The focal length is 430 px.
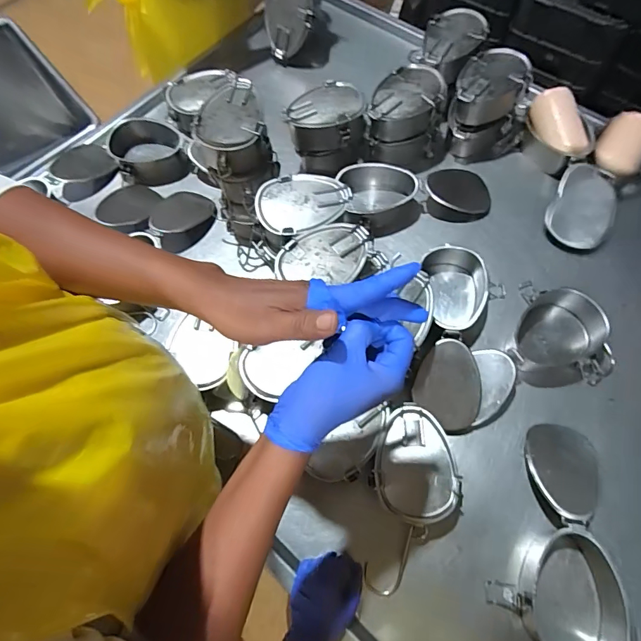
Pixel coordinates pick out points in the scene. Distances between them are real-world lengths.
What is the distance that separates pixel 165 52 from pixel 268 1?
345 millimetres

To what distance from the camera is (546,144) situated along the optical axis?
0.875 m

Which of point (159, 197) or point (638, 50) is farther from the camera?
point (638, 50)

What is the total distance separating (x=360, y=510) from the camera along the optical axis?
0.694 m

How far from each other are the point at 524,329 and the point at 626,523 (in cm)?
34.2

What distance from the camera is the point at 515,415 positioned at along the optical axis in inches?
28.37

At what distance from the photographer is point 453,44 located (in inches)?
35.20

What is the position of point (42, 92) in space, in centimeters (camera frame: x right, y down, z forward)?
(-103.9, -85.2, 160.0)

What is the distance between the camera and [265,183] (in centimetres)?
76.6

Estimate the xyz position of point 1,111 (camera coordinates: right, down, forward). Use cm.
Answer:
(-121.3, -79.4, 163.2)

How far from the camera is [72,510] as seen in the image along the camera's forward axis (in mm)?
214

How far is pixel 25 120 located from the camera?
1.651 metres

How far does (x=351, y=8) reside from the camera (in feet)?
3.649

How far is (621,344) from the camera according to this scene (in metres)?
0.766

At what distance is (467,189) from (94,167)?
80.0 cm

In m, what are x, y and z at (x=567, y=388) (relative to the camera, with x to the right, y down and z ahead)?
(0.424, 0.117, 0.736)

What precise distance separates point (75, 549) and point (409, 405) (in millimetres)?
536

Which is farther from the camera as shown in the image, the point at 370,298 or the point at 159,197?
the point at 159,197

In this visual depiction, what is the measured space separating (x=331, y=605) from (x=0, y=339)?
534 mm

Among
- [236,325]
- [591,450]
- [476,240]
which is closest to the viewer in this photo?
[236,325]

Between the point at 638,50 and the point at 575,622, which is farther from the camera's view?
the point at 638,50

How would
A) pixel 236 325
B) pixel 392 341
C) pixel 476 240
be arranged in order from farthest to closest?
pixel 476 240 > pixel 392 341 > pixel 236 325

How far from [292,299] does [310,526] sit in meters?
0.453
